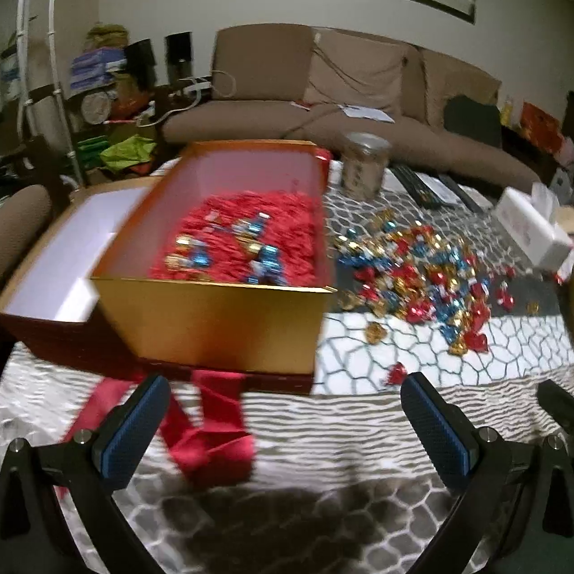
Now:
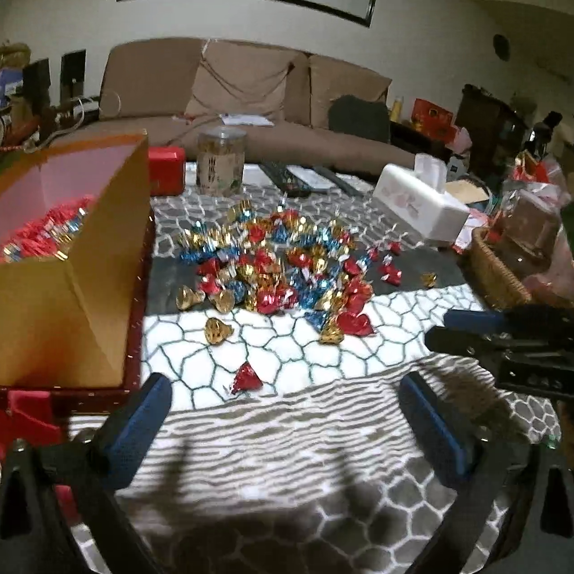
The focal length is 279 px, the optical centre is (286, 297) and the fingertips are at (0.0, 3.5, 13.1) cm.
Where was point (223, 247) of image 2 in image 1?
[377, 257]
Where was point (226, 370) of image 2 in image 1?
[381, 366]
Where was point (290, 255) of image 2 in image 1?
[430, 271]
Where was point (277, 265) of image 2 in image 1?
[421, 280]
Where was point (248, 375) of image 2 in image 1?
[400, 373]
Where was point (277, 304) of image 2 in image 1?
[422, 317]
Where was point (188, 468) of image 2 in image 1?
[345, 440]
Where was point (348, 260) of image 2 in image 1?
[475, 284]
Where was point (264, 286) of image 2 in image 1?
[412, 299]
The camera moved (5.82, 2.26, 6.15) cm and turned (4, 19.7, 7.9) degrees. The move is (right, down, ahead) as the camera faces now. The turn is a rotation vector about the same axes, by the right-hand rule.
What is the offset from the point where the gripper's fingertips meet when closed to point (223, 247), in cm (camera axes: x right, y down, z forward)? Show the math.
Match in image 1: (377, 257)
Lens distortion: too large to triangulate
Estimated depth ≈ 30.7 cm
Right of the camera ≈ -7.0 cm
Down from the camera ≈ -5.7 cm
From the fingertips = (right, down, depth) - fingertips = (-7.0, -5.7, 30.7) - (0.0, 3.5, 13.1) = (-7.0, -9.2, 17.6) cm
Between the fingers? no
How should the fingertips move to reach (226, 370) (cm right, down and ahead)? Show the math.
Match in image 1: (381, 366)
Lens distortion: too large to triangulate
Estimated depth ≈ 21.0 cm
Right of the camera ≈ -4.6 cm
Down from the camera ≈ 5.8 cm
From the fingertips = (right, down, depth) - fingertips = (-4.6, 5.8, 21.0) - (0.0, 3.5, 13.1) = (-4.6, 2.3, 7.9) cm
Between the fingers? no
